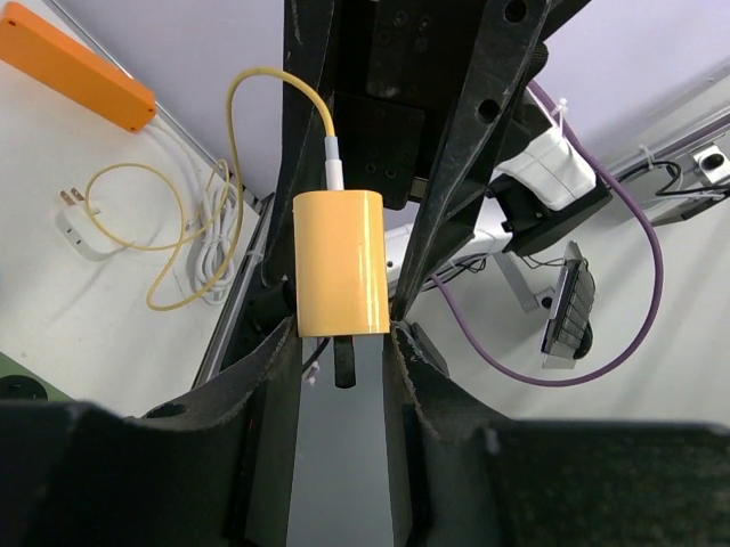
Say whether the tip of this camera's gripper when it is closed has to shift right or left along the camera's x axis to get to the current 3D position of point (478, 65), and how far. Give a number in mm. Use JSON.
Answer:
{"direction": "right", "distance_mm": 45}

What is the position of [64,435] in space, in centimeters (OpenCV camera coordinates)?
(-2.2, 1.2, 3.3)

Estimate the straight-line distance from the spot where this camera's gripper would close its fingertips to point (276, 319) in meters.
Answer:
0.401

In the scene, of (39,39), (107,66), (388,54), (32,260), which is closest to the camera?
(388,54)

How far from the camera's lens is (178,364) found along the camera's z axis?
0.446 m

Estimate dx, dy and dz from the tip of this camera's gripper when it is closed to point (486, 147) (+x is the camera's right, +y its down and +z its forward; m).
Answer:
(0.054, -0.068, 0.024)

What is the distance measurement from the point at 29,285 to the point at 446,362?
928 mm

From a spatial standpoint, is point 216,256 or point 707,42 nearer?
point 216,256

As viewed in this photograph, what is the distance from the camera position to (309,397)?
590mm

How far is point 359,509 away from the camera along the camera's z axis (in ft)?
1.854

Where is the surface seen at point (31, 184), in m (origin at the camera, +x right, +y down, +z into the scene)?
(-0.305, -0.085, 0.405)

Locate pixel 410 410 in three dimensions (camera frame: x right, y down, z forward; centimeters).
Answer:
(0.8, 2.3, 7.7)

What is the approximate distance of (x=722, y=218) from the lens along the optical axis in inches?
32.78

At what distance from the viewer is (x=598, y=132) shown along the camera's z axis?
0.732 metres

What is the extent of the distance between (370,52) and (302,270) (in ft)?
0.319

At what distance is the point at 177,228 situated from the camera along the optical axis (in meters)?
0.540

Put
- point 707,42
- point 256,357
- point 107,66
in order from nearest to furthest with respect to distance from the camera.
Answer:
point 256,357 < point 107,66 < point 707,42

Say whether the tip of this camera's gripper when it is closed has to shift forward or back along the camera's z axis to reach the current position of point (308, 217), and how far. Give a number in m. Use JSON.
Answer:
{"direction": "back", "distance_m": 0.018}

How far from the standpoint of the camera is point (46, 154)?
17.07 inches

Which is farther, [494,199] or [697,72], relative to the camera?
[697,72]

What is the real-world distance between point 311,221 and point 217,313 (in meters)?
0.432

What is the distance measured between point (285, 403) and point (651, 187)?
2.657ft

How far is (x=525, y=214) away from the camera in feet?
1.668

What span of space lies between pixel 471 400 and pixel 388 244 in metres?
0.435

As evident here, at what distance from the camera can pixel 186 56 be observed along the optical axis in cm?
64.8

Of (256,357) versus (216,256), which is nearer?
(256,357)

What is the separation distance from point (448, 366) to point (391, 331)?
3.418 ft
